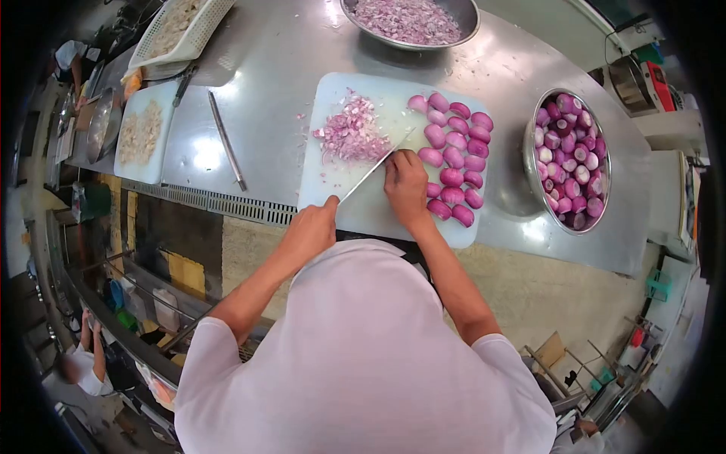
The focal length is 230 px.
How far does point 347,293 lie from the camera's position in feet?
0.964

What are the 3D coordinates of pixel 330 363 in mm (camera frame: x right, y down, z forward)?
(-28, 119, 176)

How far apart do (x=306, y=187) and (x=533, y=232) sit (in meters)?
0.596

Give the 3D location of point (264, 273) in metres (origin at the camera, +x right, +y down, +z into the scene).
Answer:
(-0.155, 0.073, 0.337)

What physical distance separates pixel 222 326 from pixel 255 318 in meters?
0.073

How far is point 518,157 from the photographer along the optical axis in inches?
19.13

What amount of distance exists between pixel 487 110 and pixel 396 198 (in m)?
0.346

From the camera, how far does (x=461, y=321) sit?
378 mm

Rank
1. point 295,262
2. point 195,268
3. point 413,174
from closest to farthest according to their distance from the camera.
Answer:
point 295,262
point 413,174
point 195,268

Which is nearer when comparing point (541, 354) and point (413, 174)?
point (413, 174)

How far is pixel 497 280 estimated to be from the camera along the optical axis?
1464 millimetres

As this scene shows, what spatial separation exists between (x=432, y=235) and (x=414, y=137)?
0.687 feet

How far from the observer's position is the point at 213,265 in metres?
1.545

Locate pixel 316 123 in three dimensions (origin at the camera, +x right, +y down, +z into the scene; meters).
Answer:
(-0.095, -0.212, 0.441)

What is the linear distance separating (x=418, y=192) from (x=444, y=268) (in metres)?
0.140

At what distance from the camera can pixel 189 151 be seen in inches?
19.35

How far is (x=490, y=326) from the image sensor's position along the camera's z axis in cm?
32.6

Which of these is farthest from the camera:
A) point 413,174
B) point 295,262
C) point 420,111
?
point 420,111

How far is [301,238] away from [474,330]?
33.3 cm

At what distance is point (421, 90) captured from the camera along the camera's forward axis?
0.440 meters

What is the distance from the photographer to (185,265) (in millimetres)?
1572

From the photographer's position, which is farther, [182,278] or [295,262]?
[182,278]
